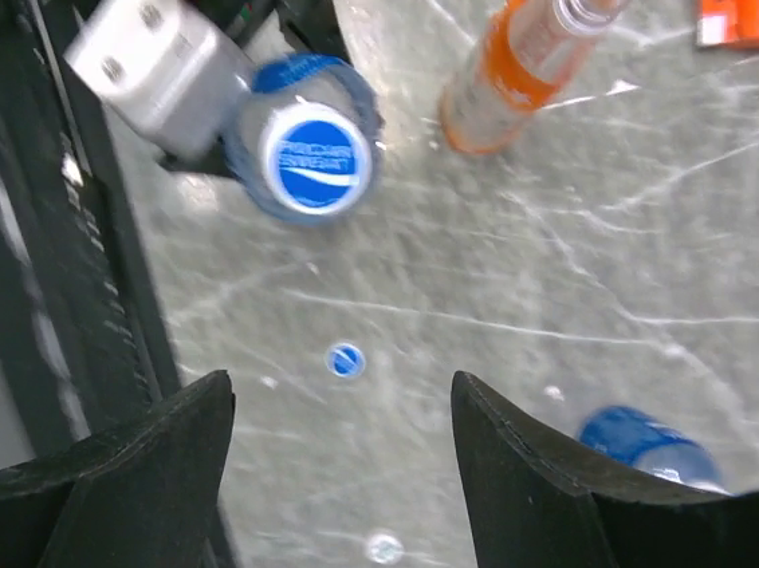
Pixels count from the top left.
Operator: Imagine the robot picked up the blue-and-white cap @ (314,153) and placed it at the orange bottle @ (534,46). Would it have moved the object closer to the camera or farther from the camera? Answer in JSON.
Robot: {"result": "farther"}
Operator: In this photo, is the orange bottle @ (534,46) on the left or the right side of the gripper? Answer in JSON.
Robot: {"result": "right"}
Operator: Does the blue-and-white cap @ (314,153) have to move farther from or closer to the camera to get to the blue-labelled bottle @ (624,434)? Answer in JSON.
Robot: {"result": "farther"}
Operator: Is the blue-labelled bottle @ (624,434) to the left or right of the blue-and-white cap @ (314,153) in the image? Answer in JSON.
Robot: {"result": "right"}
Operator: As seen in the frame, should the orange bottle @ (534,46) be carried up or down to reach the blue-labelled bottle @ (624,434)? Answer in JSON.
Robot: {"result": "down"}
